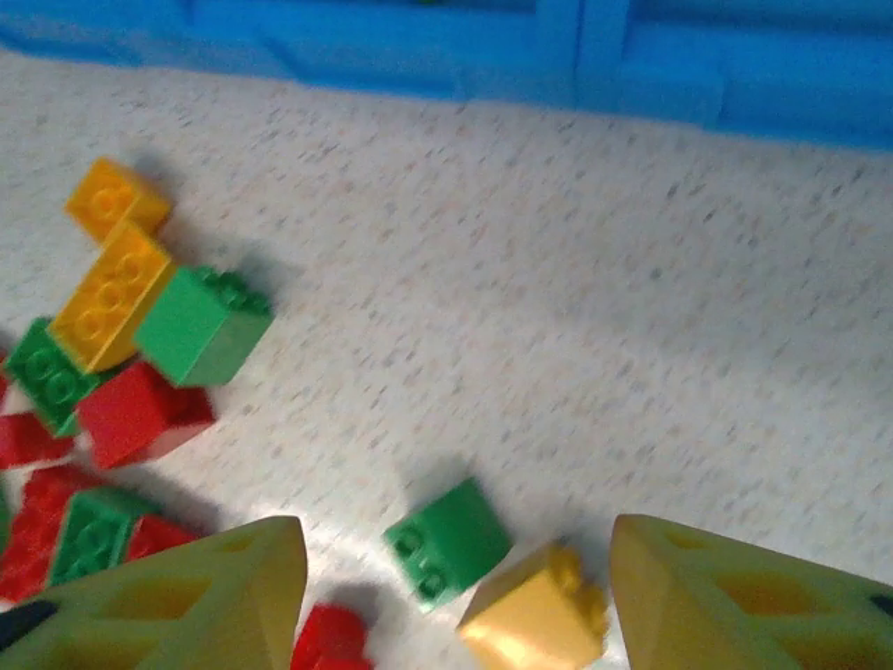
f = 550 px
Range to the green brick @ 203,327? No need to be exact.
0.22 metres.
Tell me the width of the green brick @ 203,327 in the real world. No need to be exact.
0.04 metres.
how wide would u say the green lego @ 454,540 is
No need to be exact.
0.04 metres.
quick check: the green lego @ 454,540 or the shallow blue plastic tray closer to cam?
The shallow blue plastic tray.
